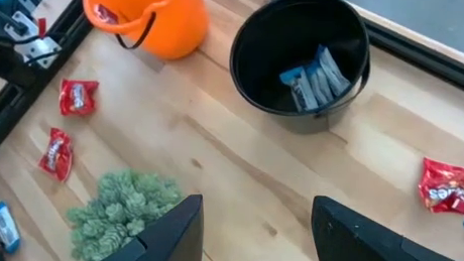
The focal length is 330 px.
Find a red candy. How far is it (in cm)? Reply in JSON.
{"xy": [457, 188], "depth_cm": 34.9}
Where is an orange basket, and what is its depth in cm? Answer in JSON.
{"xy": [152, 9], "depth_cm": 39.4}
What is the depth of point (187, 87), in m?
0.522
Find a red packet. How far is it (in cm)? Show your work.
Position in the image: (56, 160)
Edge pixels: (51, 175), (66, 134)
Size in pixels = √((66 - 51)² + (175 - 134)²) = 44 px
Physical size ≈ 7.4 cm
Depth = focal length × physical size / size in pixels = 330 × 7.4 / 44 = 55.5 cm
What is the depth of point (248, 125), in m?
0.469
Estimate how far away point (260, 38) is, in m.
0.399
